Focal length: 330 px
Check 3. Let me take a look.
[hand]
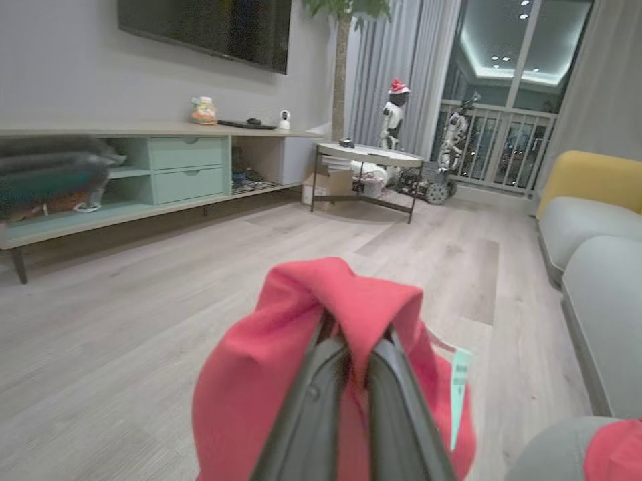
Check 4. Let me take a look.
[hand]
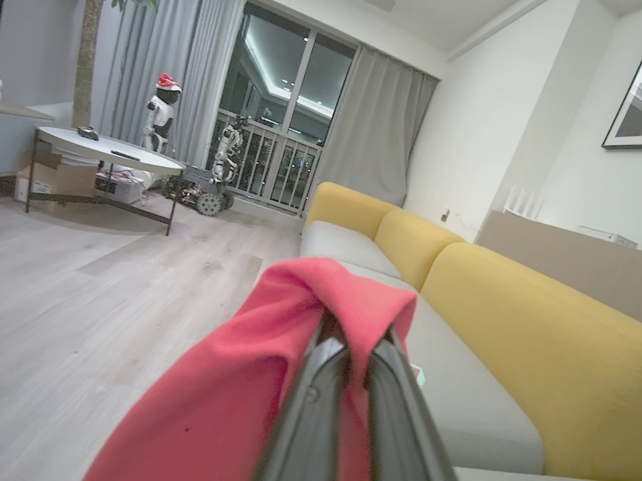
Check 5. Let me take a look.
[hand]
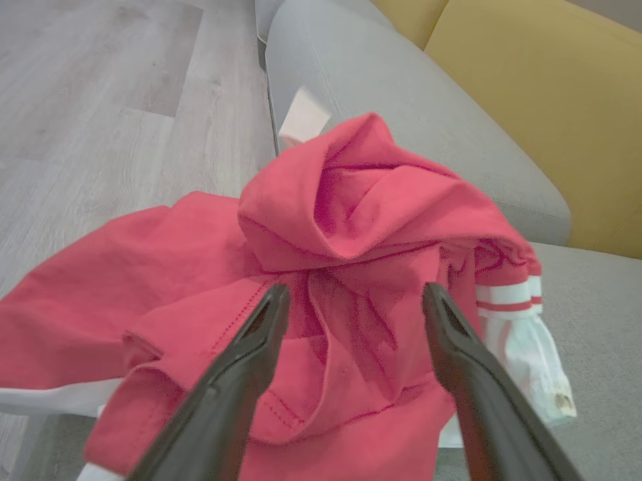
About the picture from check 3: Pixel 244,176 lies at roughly 2.24 m from the camera.
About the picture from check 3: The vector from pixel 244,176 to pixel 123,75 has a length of 0.82 m.
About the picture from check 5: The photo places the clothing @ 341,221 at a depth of 0.16 m.
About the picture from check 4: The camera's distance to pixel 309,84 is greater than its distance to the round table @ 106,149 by 1.94 m.
